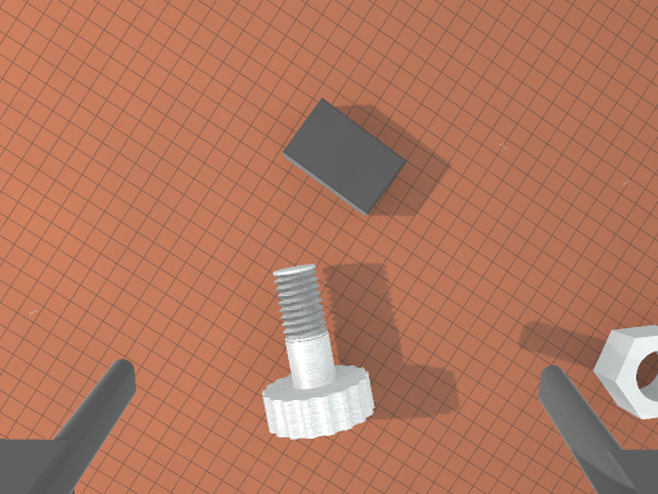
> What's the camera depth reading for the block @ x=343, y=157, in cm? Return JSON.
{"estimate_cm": 25.3}
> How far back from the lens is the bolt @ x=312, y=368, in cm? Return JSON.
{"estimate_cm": 24.4}
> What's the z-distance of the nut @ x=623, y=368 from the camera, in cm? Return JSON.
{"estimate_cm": 26.4}
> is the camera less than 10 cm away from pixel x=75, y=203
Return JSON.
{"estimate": false}
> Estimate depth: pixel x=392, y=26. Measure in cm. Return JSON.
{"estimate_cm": 27.2}
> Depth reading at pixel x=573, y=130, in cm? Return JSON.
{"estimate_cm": 27.9}
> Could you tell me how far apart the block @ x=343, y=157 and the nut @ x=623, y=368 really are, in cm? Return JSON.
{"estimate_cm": 16.2}
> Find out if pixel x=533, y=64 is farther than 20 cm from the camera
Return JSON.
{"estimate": true}
